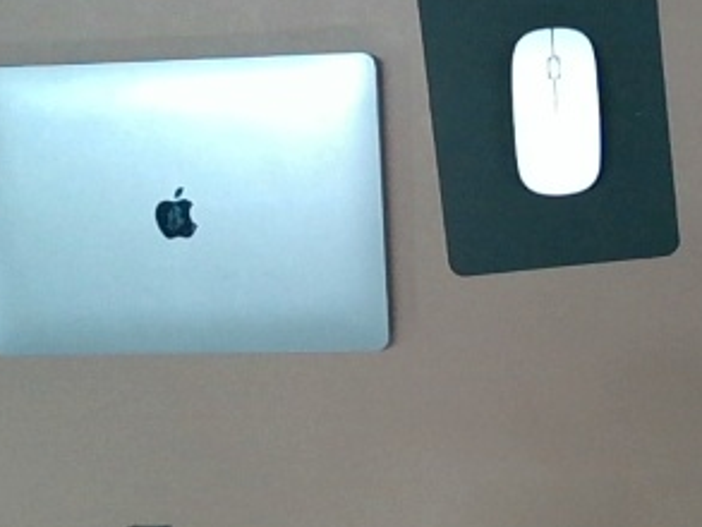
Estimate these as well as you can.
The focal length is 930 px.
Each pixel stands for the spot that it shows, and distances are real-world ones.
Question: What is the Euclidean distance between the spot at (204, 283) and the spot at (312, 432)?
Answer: Around 0.135 m.

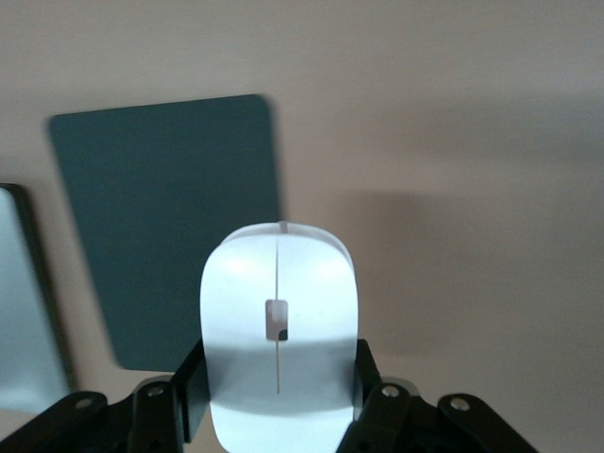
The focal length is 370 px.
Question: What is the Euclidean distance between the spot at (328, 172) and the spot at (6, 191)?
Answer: Around 0.232 m.

